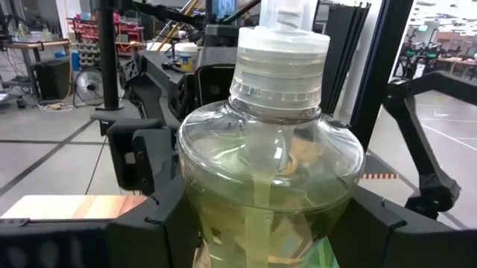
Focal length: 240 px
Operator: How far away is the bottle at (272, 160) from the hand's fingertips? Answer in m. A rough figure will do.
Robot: about 0.04 m
